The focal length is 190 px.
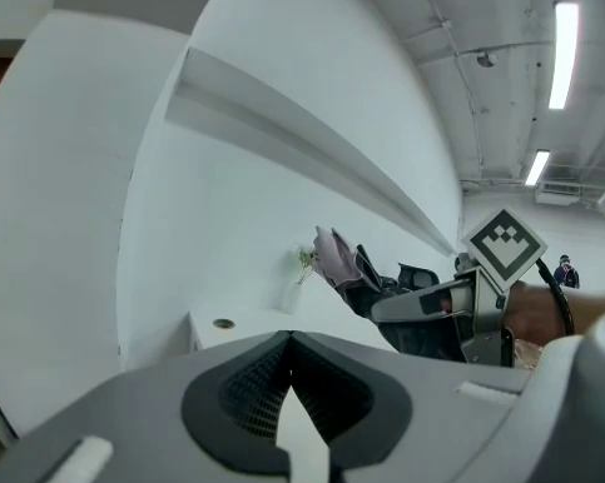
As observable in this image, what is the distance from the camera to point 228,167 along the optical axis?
1.825ft

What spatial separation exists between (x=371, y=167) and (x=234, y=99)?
0.67 meters

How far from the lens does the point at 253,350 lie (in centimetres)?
8.4

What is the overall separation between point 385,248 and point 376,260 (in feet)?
0.48

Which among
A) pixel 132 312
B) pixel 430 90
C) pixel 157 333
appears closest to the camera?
pixel 132 312

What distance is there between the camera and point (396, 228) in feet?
4.70

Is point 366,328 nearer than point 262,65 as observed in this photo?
No

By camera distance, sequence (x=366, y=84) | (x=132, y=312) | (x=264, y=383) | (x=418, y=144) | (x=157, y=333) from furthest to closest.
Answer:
(x=418, y=144), (x=366, y=84), (x=157, y=333), (x=132, y=312), (x=264, y=383)

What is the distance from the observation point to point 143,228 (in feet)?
1.37

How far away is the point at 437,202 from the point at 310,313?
1951 mm

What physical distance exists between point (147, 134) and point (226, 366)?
0.44 meters

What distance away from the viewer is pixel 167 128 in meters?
0.42

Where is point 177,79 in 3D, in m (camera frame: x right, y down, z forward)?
(-0.329, -0.439, 0.347)

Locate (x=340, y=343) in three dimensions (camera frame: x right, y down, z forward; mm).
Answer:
(21, 55, 94)

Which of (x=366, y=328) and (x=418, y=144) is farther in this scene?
(x=418, y=144)

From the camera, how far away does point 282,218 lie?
2.355 ft

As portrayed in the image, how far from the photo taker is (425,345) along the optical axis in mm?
172

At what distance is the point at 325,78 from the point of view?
0.58 metres

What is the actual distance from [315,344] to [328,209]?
0.82 m

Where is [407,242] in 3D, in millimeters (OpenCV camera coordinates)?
(974, 8, 1643)

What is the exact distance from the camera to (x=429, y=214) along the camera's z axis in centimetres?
157.8

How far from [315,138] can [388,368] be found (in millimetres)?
796
